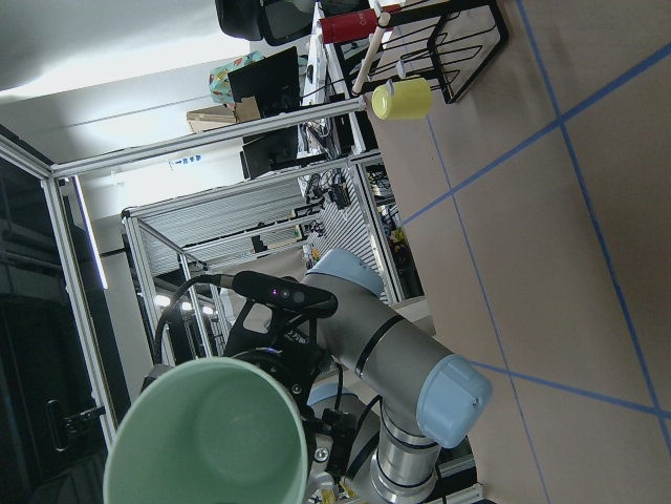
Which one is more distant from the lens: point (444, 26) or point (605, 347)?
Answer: point (444, 26)
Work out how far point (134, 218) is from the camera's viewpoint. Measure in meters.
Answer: 2.052
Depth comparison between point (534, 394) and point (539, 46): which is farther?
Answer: point (534, 394)
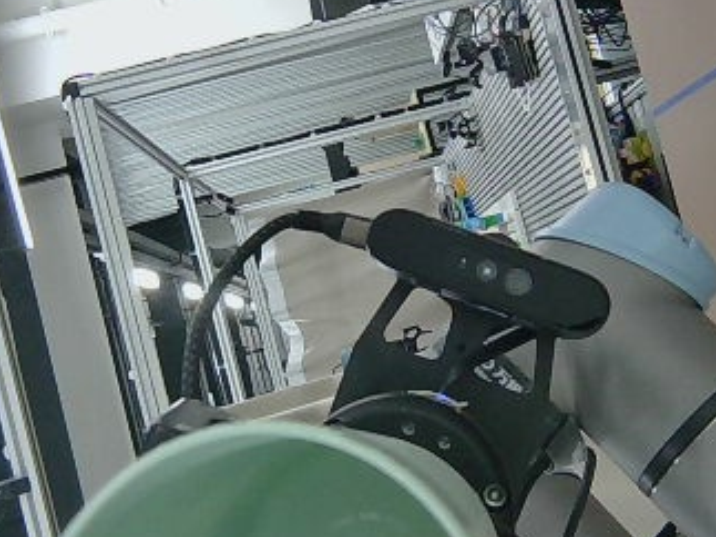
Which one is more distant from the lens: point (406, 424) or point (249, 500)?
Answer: point (406, 424)
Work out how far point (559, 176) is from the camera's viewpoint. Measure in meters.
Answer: 2.235
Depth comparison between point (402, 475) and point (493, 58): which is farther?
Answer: point (493, 58)
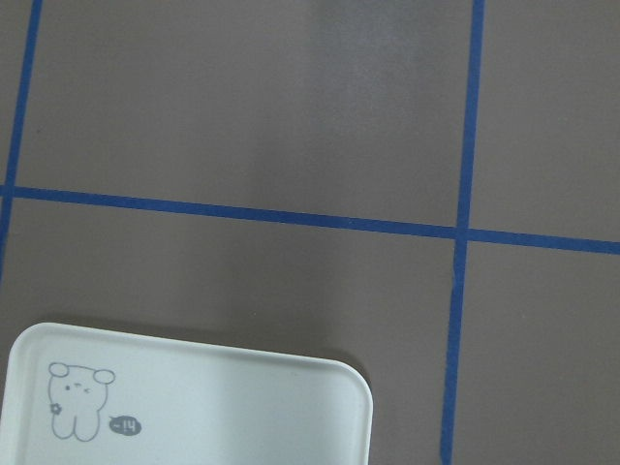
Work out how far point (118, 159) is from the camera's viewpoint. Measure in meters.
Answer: 0.405
